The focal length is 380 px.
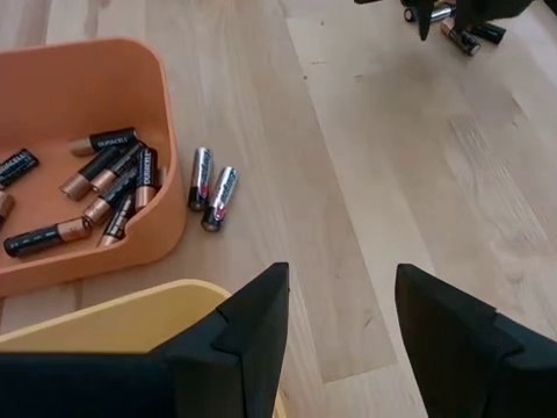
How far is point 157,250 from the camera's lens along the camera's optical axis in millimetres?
245

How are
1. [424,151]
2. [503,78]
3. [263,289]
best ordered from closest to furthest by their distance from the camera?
[263,289]
[424,151]
[503,78]

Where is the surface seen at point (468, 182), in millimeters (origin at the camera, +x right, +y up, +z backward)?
(151, 21, -287)

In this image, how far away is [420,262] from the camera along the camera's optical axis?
0.256m

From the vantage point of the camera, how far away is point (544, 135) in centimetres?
30.9

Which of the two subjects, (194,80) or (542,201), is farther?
(194,80)

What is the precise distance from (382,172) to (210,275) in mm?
153

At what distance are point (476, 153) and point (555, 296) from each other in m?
0.125

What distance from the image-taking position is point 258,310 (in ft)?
0.243

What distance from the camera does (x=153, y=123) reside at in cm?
30.5

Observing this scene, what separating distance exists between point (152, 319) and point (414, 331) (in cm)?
13.5

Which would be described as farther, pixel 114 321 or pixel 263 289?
pixel 114 321

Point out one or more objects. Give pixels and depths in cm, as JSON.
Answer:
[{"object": "orange tray", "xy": [156, 138], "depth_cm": 30.8}]

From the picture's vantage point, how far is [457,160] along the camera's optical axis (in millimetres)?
298

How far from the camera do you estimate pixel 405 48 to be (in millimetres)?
369

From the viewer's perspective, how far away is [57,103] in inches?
10.81

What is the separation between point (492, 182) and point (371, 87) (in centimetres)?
13.6

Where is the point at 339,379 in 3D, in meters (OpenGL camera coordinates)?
(0.037, -0.101, -0.221)
